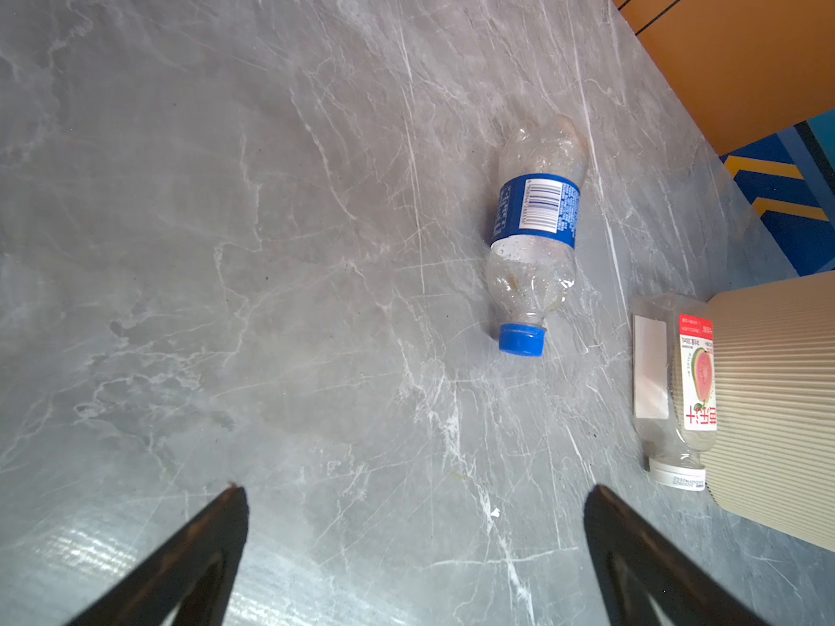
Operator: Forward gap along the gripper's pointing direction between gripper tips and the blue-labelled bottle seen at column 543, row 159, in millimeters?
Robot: Approximately 195 mm.
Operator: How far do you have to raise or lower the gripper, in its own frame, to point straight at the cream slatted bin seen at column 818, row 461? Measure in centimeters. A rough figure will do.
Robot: 14 cm down.
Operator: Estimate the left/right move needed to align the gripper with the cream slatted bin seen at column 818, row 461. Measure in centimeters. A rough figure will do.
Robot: 32 cm right.
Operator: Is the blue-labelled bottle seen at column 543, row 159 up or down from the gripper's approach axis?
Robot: Up.
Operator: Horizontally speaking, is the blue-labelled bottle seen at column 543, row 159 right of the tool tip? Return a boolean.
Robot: True
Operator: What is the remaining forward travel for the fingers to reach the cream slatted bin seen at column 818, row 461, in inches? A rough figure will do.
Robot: Approximately 5 in.
